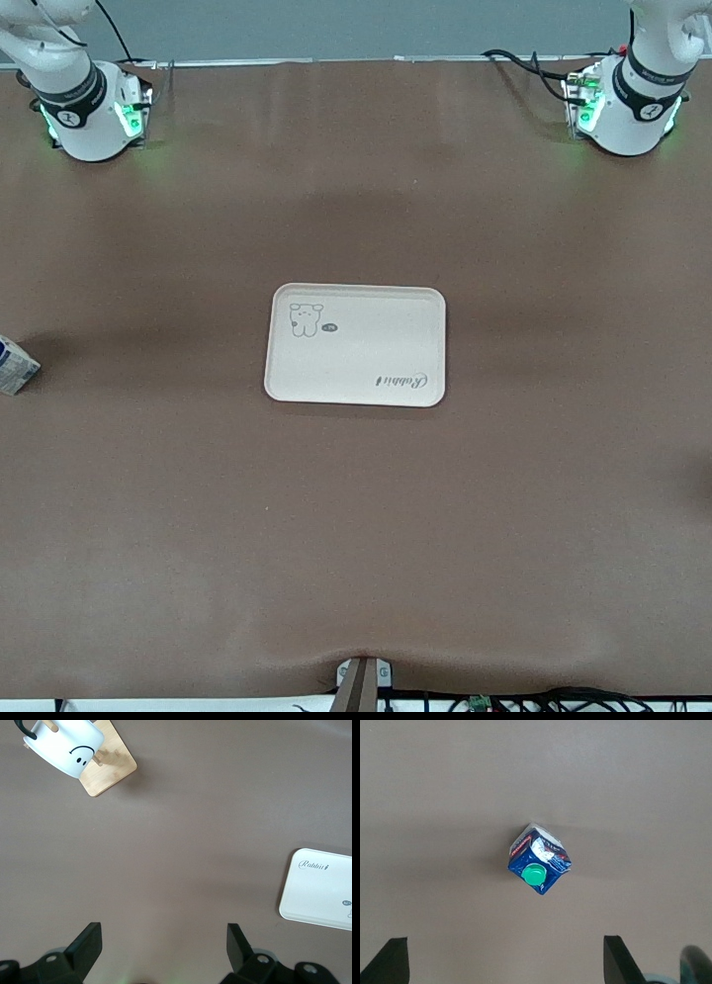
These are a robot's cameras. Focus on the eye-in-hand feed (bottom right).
Q1. how far forward must the claw go to be level with the milk at 540,860
A: 64.6 cm
B: 30.2 cm
A1. B

Q2. how far left-right is the milk at 540,860 relative to the hand
A: right by 3.2 cm
B: left by 3.2 cm
A2. A

